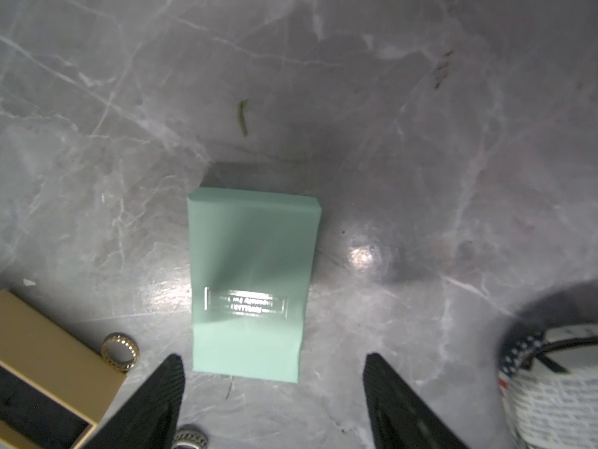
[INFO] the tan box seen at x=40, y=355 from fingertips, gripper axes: Left 109 mm, then down 20 mm, then forward 20 mm
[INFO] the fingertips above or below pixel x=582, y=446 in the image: Above
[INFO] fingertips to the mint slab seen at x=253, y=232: 48 mm
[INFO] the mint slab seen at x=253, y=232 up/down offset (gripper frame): Up 41 mm
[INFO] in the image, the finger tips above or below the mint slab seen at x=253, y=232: Below
